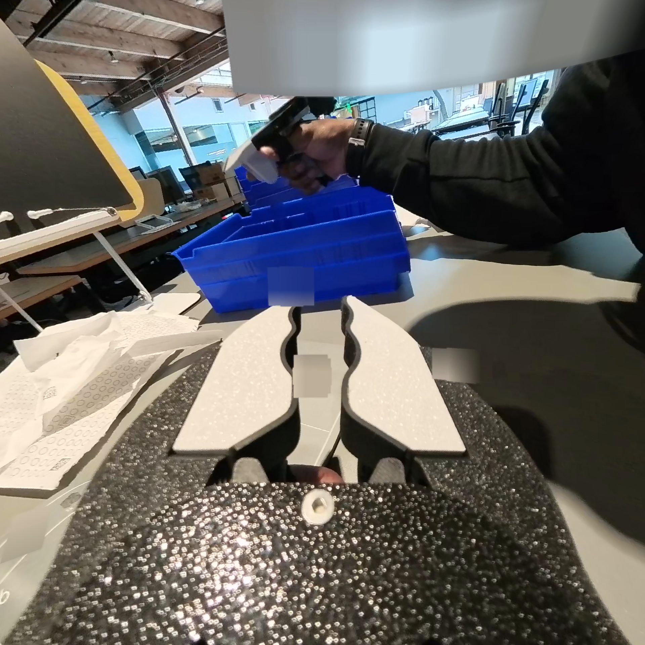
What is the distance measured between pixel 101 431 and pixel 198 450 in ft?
0.846

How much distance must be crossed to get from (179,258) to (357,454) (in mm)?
362

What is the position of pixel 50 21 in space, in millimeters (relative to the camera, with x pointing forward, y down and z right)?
(3424, -3806, -3436)

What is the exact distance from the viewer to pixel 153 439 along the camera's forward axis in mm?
64

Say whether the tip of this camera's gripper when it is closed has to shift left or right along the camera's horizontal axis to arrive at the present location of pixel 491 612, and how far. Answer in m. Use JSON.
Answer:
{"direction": "right", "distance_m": 0.025}

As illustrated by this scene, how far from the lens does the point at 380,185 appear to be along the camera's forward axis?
0.405m

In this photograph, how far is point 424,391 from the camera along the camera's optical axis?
7.7cm

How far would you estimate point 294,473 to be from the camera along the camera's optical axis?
0.569 ft

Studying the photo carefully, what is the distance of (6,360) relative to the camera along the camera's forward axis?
2.180 meters

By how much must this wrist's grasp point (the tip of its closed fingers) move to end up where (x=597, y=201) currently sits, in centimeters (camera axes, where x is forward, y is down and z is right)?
(16.5, -12.7, 31.3)

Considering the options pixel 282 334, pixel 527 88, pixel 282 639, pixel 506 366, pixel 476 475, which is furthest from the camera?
pixel 527 88

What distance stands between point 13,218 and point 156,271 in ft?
6.134

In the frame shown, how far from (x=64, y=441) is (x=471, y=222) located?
0.527m

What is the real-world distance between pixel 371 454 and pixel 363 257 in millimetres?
275

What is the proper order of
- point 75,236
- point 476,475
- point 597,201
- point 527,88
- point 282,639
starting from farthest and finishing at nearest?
point 527,88 > point 75,236 > point 597,201 > point 476,475 > point 282,639

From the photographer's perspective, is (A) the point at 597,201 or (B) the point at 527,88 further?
(B) the point at 527,88

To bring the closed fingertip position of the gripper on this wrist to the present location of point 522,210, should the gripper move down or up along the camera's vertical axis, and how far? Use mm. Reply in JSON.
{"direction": "up", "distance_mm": 133}

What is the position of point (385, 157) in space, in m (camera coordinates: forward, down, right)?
(0.380, -0.232, 0.089)

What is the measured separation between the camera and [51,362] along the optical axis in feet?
0.908

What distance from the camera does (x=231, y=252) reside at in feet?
1.094

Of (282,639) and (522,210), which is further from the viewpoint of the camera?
(522,210)

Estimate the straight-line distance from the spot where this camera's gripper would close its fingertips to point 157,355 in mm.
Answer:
256

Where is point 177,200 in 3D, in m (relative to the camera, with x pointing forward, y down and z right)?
(2.674, -1.207, -1.429)

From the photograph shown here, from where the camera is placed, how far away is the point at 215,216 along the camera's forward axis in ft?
6.744

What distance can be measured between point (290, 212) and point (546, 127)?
369 millimetres

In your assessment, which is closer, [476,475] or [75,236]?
[476,475]

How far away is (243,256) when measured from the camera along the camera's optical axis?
13.19 inches
